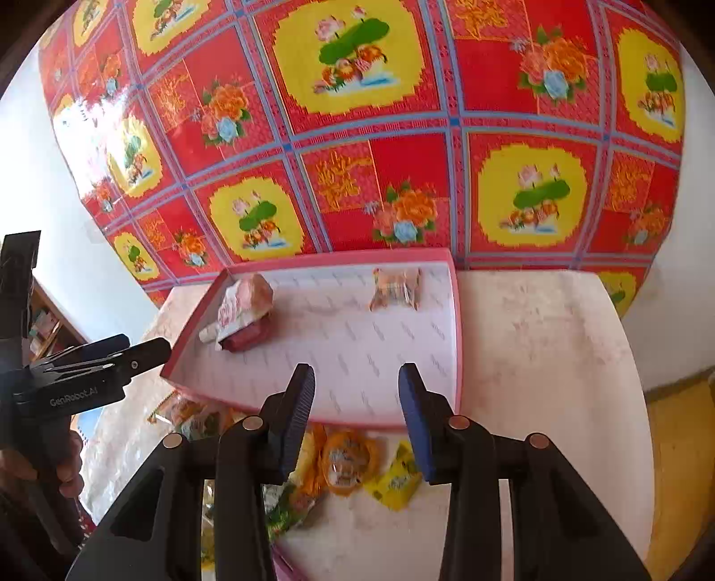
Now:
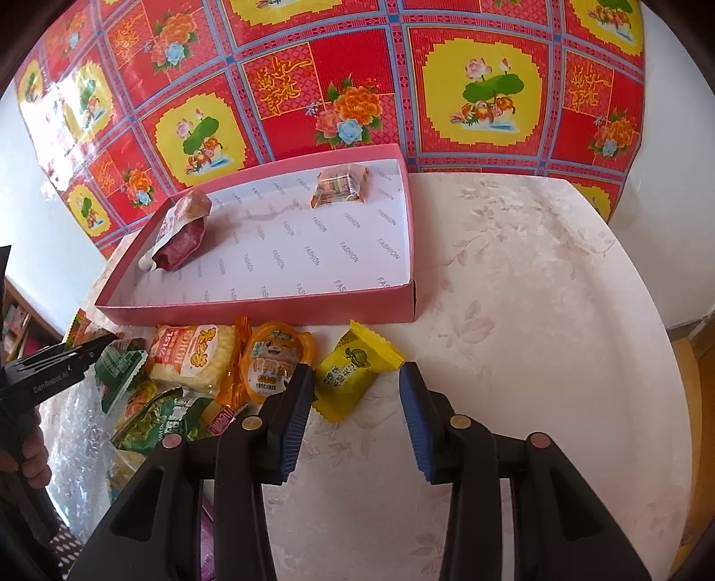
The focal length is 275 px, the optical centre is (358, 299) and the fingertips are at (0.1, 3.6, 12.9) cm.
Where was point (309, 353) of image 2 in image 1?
[374, 459]
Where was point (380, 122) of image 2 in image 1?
[434, 225]
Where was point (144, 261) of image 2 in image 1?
[205, 334]
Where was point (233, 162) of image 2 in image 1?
[291, 246]
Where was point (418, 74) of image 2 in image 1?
[474, 180]
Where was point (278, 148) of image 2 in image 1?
[335, 239]
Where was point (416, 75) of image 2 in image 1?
[472, 182]
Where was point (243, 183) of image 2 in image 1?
[301, 269]
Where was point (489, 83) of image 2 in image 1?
[539, 190]
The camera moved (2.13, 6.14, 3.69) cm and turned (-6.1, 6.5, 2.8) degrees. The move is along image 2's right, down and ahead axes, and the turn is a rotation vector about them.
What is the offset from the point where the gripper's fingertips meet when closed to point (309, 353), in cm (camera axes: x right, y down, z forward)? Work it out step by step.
Same point in image 1: (374, 459)
Lens distortion: too large to triangulate
Depth ≈ 13.5 cm
Right of the camera = (x - centre x) · depth / focal length = (309 - 358) · 13.5 / 275 = -2.4 cm
Down from the camera = (y - centre y) · depth / focal length = (353 - 299) · 13.5 / 275 = 2.7 cm
From the fingertips = (right, down, depth) - fingertips = (-2.4, 2.7, 13.5) - (0.1, 3.6, 12.9) = (-2.5, -0.9, 0.6) cm
If I closed now, would that point be between the fingertips? maybe
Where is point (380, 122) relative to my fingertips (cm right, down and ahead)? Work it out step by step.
Same point in image 1: (434, 225)
Lens distortion: too large to triangulate
Depth ≈ 21.6 cm
Right of the camera ≈ 2.0 cm
Down from the camera ≈ -16.4 cm
From the fingertips = (right, down, depth) - fingertips = (2.0, -16.4, 21.6) - (0.1, 3.6, 12.9) = (1.9, -20.0, 8.7) cm
If I closed now, would that point be between the fingertips? no
